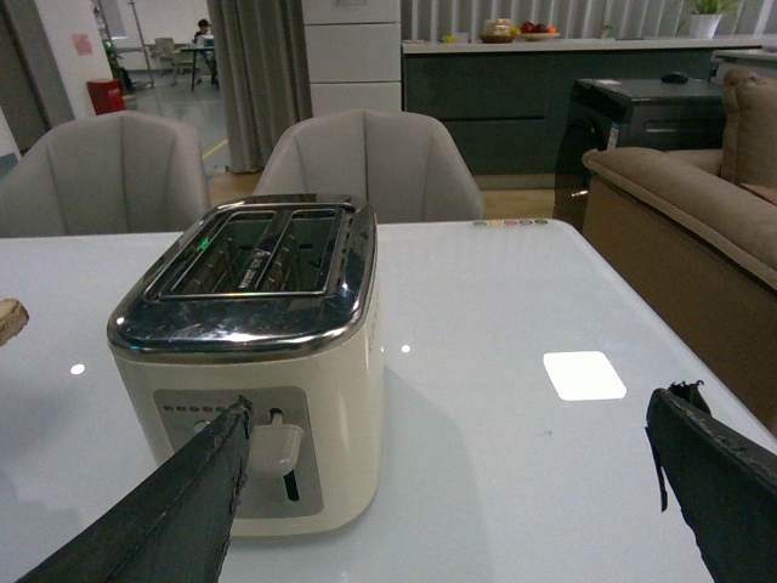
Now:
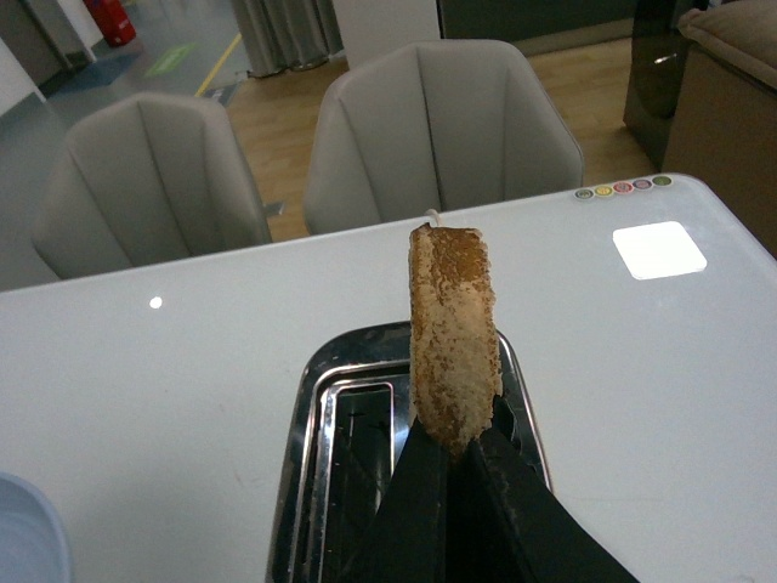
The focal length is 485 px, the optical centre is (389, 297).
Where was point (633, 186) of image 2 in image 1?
[518, 222]
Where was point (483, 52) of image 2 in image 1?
[415, 121]
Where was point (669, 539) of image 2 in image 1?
[497, 412]
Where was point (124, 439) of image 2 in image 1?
[29, 338]
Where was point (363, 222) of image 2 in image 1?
hidden
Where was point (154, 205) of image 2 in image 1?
[112, 205]
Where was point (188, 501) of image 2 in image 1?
[79, 378]
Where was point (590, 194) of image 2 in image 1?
[484, 224]
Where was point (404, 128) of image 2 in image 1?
[345, 169]
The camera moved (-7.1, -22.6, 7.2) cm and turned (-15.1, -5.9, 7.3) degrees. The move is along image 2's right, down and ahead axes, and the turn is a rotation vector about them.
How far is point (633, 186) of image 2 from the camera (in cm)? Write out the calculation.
Same point in image 1: (518, 222)
Lens distortion: small
With the camera's turn undone = (518, 222) rotated by (15.1, 5.9, -7.3) degrees = (566, 55)
Parallax in y = 55 - 186 = -131 px
Pixels from centre = 55 - 297 = -242 px
Depth = (focal length * move down - pixels from centre * move ahead) / parallax = (485 * (-22.6) - (-242) * 7.2) / (-131) = (-10961 - (-1742.4)) / (-131) = -9218.6 / (-131) = 70.4 cm
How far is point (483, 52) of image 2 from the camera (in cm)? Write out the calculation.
Same point in image 1: (415, 121)
Lens distortion: small
With the camera's turn undone = (415, 121) rotated by (15.1, 5.9, -7.3) degrees = (438, -51)
Parallax in y = -51 - 52 = -103 px
Pixels from centre = -51 - 297 = -348 px
Depth = (focal length * move down - pixels from centre * move ahead) / parallax = (485 * (-22.6) - (-348) * 7.2) / (-103) = (-10961 - (-2505.6)) / (-103) = -8455.4 / (-103) = 82.1 cm
